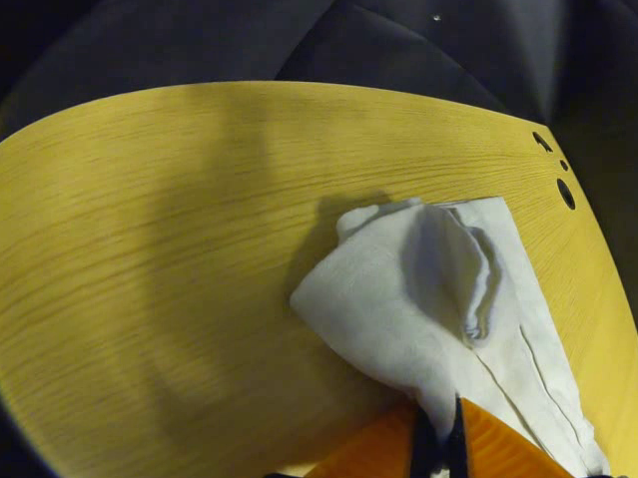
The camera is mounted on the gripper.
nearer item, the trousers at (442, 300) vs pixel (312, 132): the trousers at (442, 300)
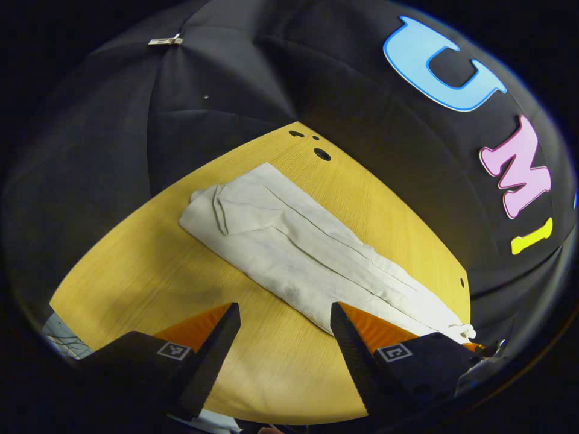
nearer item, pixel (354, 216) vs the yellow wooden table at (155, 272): the yellow wooden table at (155, 272)
